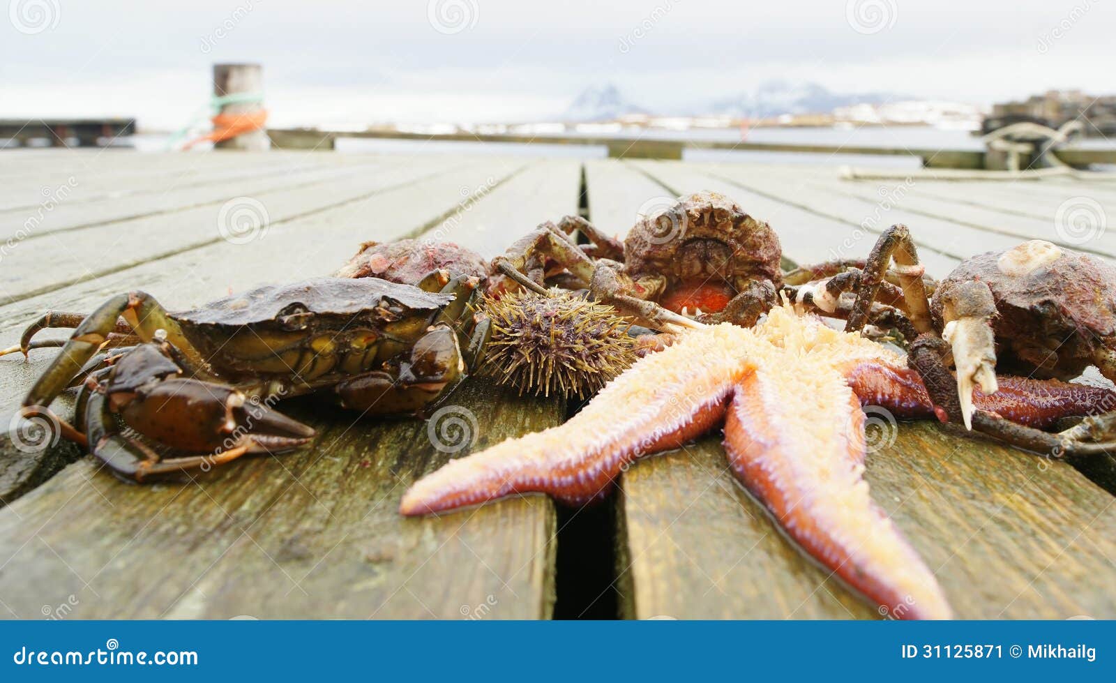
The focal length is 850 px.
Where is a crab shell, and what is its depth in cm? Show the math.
Pixel: (304, 318)
Opposite edges: (185, 334), (453, 298)
Size in pixels = √((453 - 185)² + (334 - 298)²) = 270 px
True size ≈ 7.1 cm
Depth = focal length × true size / size in pixels = 850 × 7.1 / 270 = 22.4 cm
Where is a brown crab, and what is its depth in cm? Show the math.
Pixel: (254, 366)
Opposite edges: (26, 400), (485, 329)
Size in pixels = √((485 - 26)² + (400 - 329)²) = 464 px
True size ≈ 12.1 cm
Depth = focal length × true size / size in pixels = 850 × 12.1 / 464 = 22.2 cm
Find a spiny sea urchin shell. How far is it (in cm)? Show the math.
Pixel: (555, 342)
Opposite edges: (492, 335), (634, 353)
Size in pixels = √((634 - 492)² + (353 - 335)²) = 143 px
True size ≈ 4.2 cm
Depth = focal length × true size / size in pixels = 850 × 4.2 / 143 = 25.0 cm
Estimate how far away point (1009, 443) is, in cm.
22.3
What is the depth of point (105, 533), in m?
0.186
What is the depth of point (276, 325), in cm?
21.6
